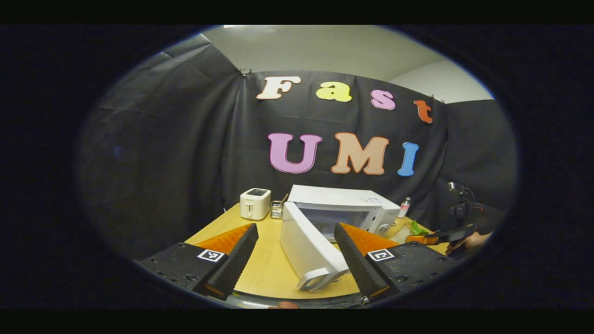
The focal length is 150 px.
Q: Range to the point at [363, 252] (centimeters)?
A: I'd say 8.4 centimeters.
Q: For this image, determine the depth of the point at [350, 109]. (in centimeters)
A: The depth is 79.1 centimeters.
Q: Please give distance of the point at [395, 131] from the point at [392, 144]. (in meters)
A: Looks like 0.113 meters.
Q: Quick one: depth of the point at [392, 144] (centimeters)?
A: Depth: 80.4 centimeters.
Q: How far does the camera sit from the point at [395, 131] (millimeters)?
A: About 792 millimeters from the camera.
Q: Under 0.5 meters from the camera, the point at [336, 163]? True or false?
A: false
